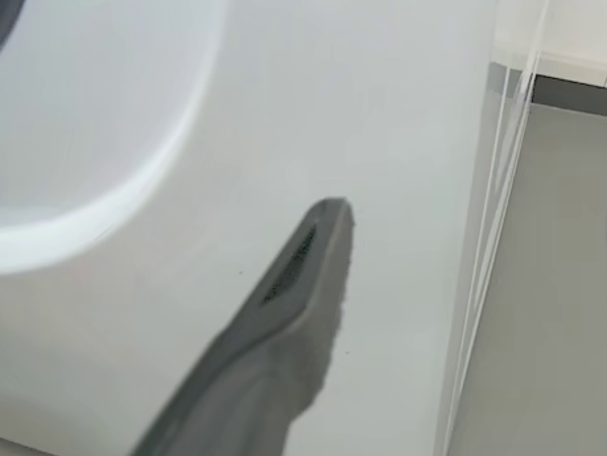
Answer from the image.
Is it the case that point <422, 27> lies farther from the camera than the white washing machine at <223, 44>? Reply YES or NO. NO.
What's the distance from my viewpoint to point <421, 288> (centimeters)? I'd say 23.4cm.
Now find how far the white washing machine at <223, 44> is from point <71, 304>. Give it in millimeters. Around 186mm, point to point.
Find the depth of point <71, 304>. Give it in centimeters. 33.5cm.
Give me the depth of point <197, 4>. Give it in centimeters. Roughly 19.8cm.
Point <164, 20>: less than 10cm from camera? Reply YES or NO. NO.
